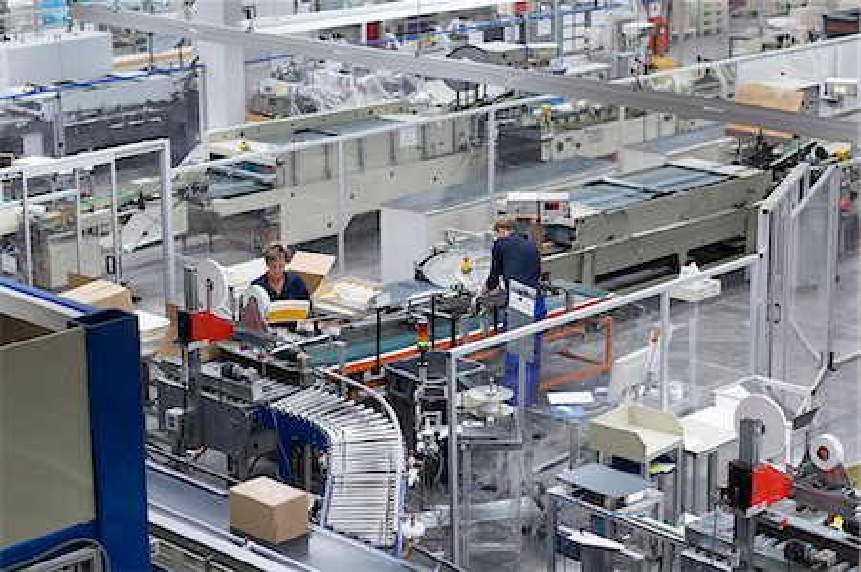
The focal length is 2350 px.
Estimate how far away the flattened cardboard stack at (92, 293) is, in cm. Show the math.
Edges: (60, 294), (133, 301)
Physical size ~ 36.8 cm
Size in the image = sqrt((133 - 60)**2 + (301 - 294)**2) = 73 px
Distance from the camera = focal length * physical size / size in the image = 2350 * 36.8 / 73 = 1184.7 cm
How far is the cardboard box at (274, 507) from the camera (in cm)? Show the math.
Edges: (228, 507), (310, 507)
Physical size ~ 29.1 cm
Size in the image = 310 - 228 = 82 px
Distance from the camera = focal length * physical size / size in the image = 2350 * 29.1 / 82 = 834.0 cm
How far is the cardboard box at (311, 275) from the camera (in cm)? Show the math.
Edges: (331, 255), (311, 294)
Physical size ~ 24.7 cm
Size in the image = sqrt((331 - 311)**2 + (294 - 255)**2) = 44 px
Distance from the camera = focal length * physical size / size in the image = 2350 * 24.7 / 44 = 1319.2 cm
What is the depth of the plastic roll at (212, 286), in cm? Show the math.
Edges: (210, 258), (213, 312)
Physical size ~ 24.2 cm
Size in the image = sqrt((213 - 210)**2 + (312 - 258)**2) = 54 px
Distance from the camera = focal length * physical size / size in the image = 2350 * 24.2 / 54 = 1053.1 cm
